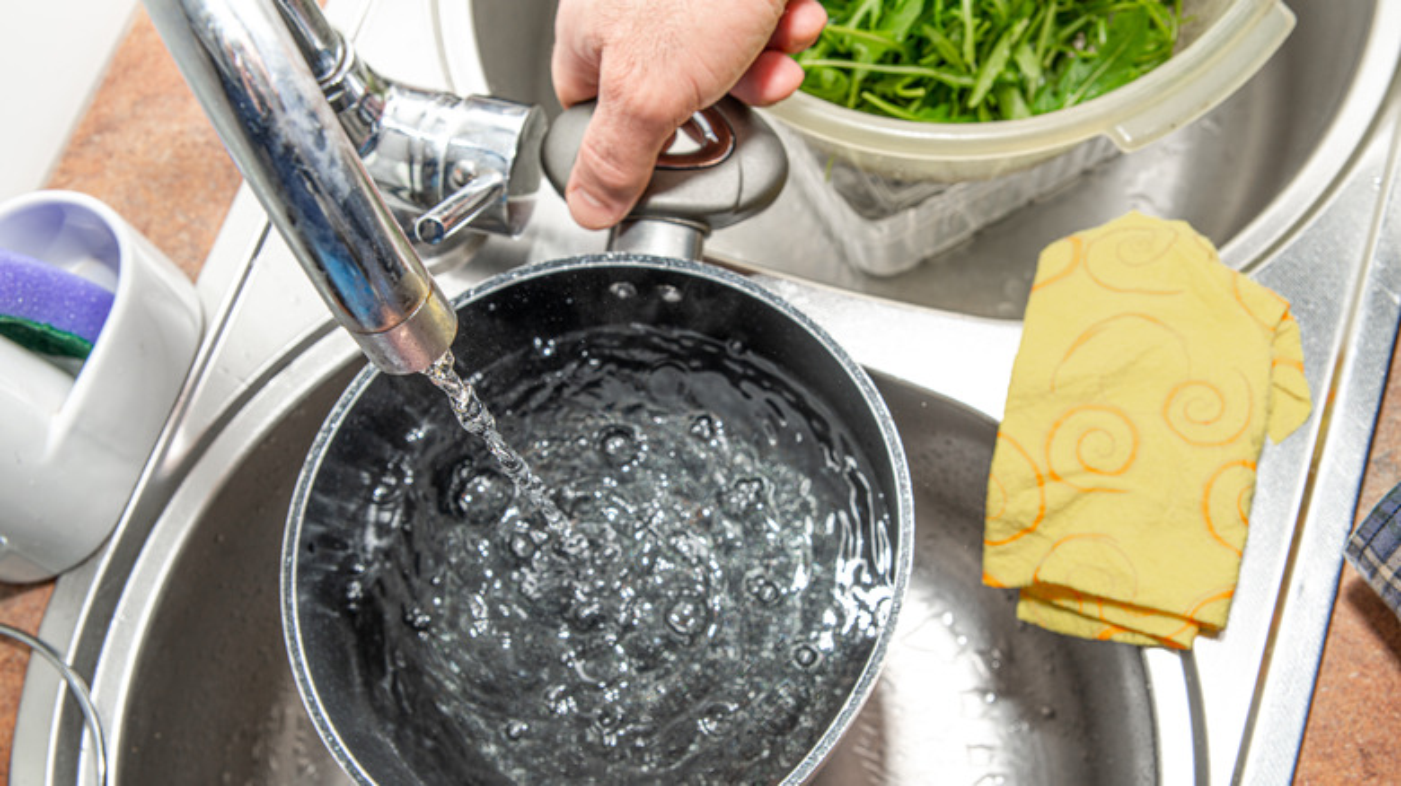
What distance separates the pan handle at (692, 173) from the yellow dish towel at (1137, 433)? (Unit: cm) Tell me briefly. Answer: Roughly 16.8 centimetres in a straight line.
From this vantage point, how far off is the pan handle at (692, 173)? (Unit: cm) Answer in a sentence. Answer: It's 41.4 centimetres away.
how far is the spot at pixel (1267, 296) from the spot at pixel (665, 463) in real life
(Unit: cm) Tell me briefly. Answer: Just about 20.7 centimetres.
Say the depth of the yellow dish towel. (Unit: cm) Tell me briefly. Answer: 43.0 centimetres.
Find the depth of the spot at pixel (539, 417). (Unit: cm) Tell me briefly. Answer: Close to 43.0 centimetres.
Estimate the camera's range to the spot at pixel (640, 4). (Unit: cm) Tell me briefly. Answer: 40.2 centimetres.
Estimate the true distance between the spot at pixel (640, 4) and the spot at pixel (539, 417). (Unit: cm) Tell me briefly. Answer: Roughly 13.4 centimetres.
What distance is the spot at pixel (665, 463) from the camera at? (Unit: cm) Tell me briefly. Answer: 44.0 centimetres.
